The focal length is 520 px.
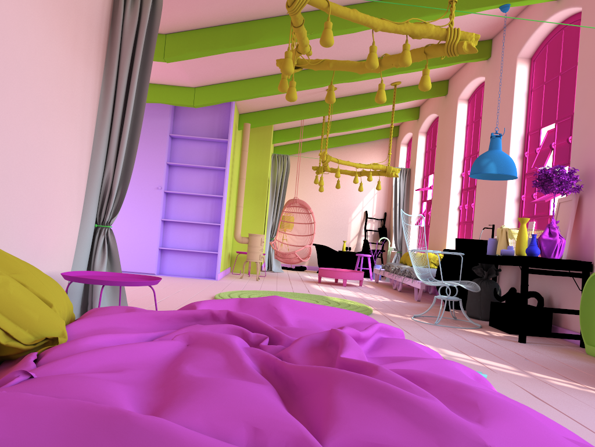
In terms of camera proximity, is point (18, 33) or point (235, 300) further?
point (18, 33)

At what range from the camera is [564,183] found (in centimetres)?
504

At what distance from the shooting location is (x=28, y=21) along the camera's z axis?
2809 mm

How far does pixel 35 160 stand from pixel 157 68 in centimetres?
435

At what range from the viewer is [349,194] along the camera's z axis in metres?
14.1

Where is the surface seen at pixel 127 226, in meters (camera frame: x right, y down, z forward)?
(-2.79, -0.05, 8.45)

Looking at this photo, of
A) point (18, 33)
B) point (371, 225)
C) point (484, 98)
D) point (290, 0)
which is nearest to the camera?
point (18, 33)

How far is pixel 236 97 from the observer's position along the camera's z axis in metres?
7.78

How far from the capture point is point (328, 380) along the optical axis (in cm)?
129

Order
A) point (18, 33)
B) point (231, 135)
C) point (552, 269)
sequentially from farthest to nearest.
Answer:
1. point (231, 135)
2. point (552, 269)
3. point (18, 33)

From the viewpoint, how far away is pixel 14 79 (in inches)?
107

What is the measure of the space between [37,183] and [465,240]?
16.3 ft

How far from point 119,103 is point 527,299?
3.99 metres

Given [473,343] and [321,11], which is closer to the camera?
[473,343]

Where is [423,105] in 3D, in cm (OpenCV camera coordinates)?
(286, -282, 1171)

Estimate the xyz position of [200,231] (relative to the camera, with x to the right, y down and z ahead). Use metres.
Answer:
(-1.65, 0.03, 8.75)

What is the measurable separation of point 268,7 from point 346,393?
16.9ft

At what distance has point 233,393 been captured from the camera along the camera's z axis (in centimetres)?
118

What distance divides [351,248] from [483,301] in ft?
25.7

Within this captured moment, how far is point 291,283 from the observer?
9.30 metres

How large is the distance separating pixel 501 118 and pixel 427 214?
13.8 feet

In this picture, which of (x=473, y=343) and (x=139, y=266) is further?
(x=139, y=266)

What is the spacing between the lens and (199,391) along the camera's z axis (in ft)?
3.85
